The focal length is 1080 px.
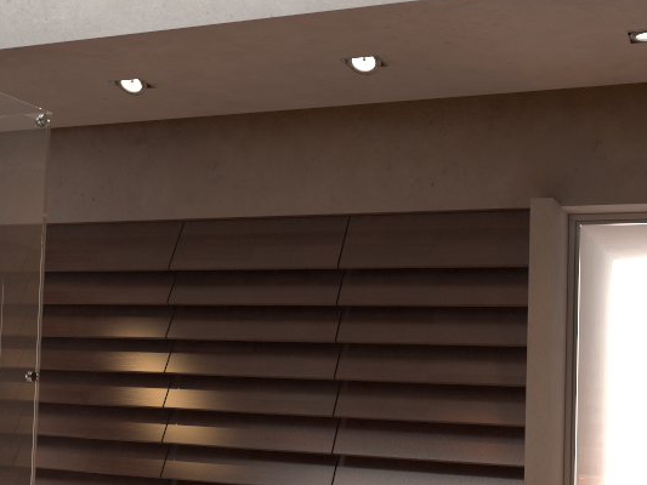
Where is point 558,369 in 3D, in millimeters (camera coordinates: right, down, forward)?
(1115, 605, 5175)

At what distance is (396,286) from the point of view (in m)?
5.44

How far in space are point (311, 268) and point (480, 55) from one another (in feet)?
5.00

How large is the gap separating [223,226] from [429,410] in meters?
1.55

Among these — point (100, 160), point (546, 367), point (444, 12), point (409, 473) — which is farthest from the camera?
point (100, 160)

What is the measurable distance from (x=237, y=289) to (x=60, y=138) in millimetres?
1502

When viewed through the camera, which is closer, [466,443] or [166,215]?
[466,443]

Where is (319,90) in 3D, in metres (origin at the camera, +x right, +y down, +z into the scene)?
(-0.02, -0.71, 5.15)

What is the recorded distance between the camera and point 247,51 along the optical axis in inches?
180

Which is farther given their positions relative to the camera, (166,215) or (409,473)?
(166,215)

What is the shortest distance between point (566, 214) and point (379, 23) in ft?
5.55

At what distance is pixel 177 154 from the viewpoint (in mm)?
6015

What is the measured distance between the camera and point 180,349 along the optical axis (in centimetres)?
585

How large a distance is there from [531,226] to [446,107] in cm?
84

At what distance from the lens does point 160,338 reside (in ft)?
19.1

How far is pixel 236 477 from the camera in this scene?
219 inches

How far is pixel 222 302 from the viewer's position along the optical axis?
18.8ft

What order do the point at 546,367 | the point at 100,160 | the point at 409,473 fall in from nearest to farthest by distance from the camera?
the point at 546,367, the point at 409,473, the point at 100,160

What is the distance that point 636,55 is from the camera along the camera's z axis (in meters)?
4.54

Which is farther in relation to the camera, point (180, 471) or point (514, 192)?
point (180, 471)

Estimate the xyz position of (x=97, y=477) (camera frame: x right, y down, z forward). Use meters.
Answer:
(-1.28, 1.33, 5.94)

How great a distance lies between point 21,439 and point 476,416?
2183 mm

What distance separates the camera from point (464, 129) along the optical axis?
546 centimetres
